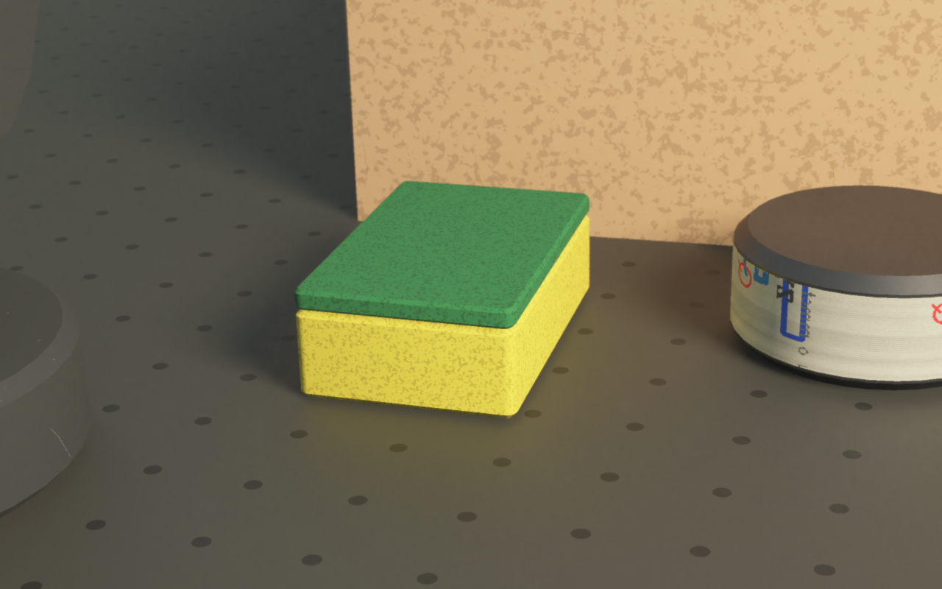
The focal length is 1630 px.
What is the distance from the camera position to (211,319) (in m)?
0.520

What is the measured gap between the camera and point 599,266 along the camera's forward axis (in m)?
0.554

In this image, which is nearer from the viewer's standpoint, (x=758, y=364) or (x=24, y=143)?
(x=758, y=364)

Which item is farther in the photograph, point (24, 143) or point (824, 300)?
point (24, 143)

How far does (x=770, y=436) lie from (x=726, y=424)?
13 millimetres

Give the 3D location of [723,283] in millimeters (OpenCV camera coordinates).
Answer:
(84, -4, 538)

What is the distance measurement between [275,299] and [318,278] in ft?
0.252

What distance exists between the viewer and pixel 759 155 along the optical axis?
554 millimetres

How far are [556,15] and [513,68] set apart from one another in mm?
24

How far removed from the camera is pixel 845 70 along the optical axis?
536 millimetres

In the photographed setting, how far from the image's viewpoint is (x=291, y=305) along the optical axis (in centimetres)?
52.9

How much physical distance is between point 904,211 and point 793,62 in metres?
0.072

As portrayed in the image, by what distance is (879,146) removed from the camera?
543 millimetres

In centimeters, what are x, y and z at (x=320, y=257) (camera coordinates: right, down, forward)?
(-5.3, -1.3, 56.8)

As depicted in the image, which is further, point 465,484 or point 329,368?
point 329,368

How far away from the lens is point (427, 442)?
43.9 cm

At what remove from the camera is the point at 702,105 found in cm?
55.3
